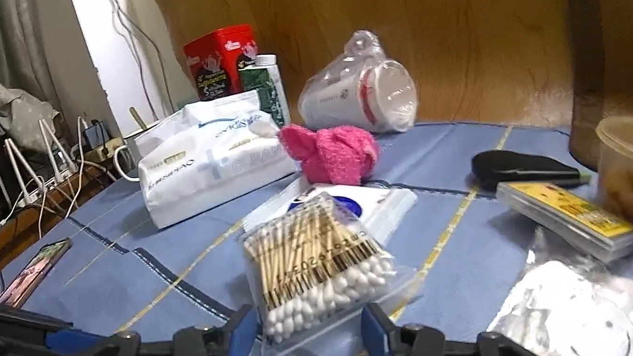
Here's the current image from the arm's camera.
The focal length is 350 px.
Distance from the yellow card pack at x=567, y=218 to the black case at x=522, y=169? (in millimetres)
86 mm
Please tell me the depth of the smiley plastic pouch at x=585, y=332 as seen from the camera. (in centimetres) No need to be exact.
10 cm
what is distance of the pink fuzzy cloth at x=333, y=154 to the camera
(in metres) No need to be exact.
0.27 m
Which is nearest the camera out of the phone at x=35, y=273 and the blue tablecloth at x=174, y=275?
The blue tablecloth
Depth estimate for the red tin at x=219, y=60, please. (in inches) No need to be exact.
18 in
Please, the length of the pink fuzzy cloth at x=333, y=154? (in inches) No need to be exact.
3 in
